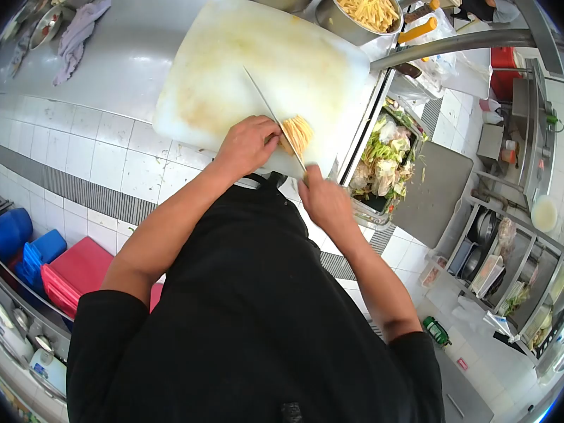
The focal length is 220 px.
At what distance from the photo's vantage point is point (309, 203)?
39.1 centimetres

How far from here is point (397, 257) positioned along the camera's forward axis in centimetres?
178.7

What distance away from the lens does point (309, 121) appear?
0.412m

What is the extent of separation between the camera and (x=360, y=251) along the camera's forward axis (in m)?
0.351

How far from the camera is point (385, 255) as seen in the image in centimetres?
174.0

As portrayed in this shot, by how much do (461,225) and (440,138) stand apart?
1181mm

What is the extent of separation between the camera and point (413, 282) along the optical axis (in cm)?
213.4

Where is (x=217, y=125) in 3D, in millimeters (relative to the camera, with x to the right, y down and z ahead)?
(-125, -167, 384)

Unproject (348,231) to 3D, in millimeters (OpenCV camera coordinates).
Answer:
(114, 35, 361)

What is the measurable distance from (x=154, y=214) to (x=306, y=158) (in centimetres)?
30.6

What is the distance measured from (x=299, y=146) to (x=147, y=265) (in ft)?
1.141

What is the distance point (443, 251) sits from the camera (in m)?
1.944

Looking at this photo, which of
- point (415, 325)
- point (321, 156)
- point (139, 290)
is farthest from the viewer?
point (321, 156)

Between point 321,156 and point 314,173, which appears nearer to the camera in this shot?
point 314,173

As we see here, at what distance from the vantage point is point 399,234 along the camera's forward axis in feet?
5.647

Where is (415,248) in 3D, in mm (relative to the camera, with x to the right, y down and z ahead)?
(1321, 360, 1818)

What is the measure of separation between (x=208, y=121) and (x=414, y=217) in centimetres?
72.3

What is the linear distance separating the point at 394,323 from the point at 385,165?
22.04 inches

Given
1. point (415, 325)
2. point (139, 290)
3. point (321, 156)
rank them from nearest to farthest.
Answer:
point (139, 290) → point (415, 325) → point (321, 156)

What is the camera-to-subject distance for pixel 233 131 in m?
0.337

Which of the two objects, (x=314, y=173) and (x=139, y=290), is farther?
(x=314, y=173)

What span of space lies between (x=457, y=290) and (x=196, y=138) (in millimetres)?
2449
